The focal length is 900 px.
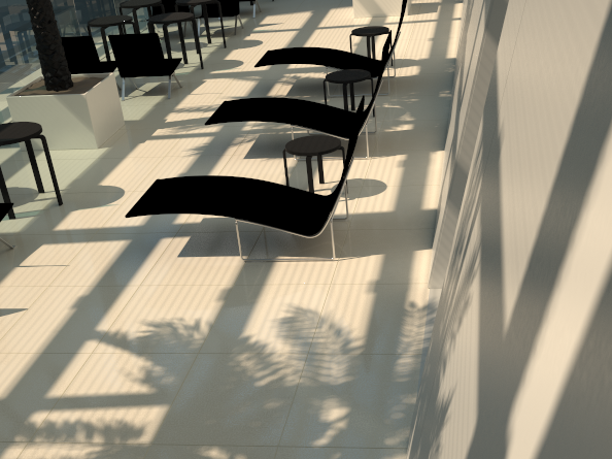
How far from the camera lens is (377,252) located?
7996 millimetres

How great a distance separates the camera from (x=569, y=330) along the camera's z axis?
4.38ft

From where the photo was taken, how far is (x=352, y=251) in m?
8.07

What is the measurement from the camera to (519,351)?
5.80 ft

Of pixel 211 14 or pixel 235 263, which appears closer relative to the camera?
pixel 235 263

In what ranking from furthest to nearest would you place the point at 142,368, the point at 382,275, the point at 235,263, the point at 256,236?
the point at 256,236, the point at 235,263, the point at 382,275, the point at 142,368

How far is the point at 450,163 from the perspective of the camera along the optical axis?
25.1 ft

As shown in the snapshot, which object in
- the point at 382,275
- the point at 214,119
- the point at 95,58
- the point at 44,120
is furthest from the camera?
the point at 95,58

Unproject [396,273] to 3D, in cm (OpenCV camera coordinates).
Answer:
(75, 36, 756)

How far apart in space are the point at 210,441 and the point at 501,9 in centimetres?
345

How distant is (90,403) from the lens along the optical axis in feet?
20.0

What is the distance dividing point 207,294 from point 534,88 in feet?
17.2

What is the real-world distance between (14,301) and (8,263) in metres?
0.86

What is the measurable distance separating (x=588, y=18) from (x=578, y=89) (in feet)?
0.54

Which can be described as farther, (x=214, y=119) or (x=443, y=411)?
(x=214, y=119)

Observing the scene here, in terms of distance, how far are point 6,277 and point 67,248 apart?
70 cm

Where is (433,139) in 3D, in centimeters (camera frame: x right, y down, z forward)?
(148, -101, 1077)

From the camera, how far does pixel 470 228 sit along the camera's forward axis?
385 cm

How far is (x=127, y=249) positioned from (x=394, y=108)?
4796mm

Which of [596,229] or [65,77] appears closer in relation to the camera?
[596,229]

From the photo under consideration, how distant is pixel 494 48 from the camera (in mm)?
6479

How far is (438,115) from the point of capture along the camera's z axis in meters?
11.7

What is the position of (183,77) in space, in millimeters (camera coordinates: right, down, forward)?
(-1829, -2215, 14579)
